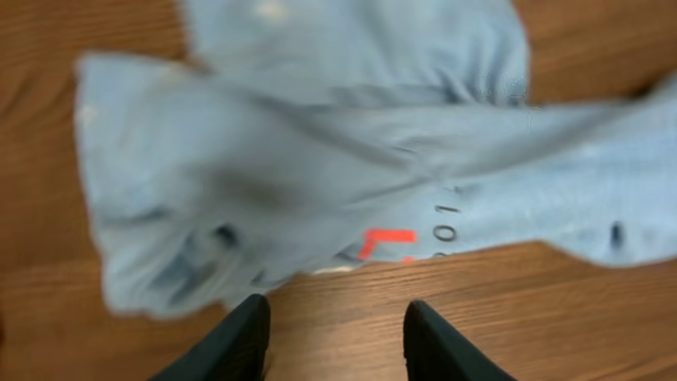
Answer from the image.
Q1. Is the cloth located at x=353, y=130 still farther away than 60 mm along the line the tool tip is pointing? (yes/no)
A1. Yes.

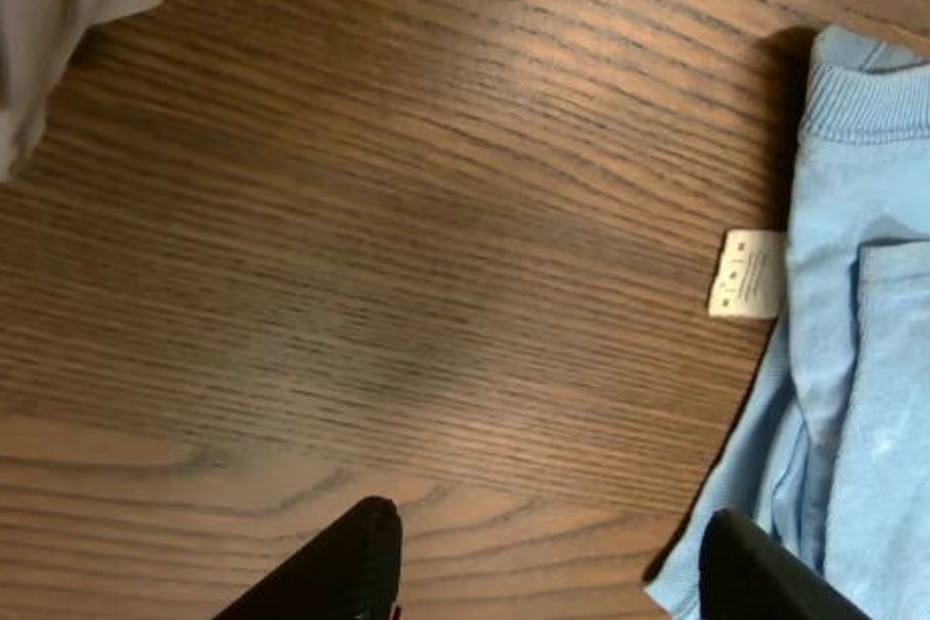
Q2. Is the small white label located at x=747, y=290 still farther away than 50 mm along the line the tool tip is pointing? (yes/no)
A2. Yes.

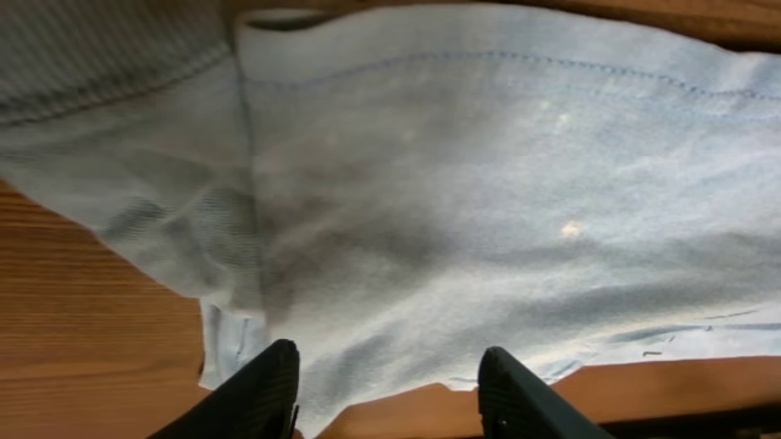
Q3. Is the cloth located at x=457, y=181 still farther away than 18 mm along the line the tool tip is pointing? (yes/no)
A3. Yes.

